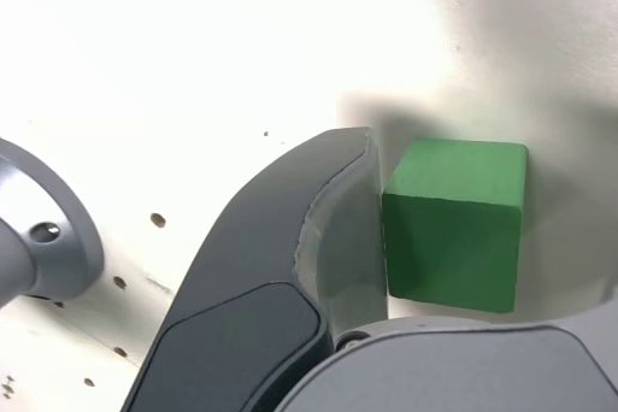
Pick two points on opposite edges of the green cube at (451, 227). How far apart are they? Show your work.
Real size ≈ 5.5 cm
Opposite edges: (445, 305), (458, 140)
Size in the image = √((458 − 445)² + (305 − 140)²) = 166 px
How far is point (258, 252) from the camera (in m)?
0.082
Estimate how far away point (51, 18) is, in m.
0.194
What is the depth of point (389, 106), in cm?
16.7
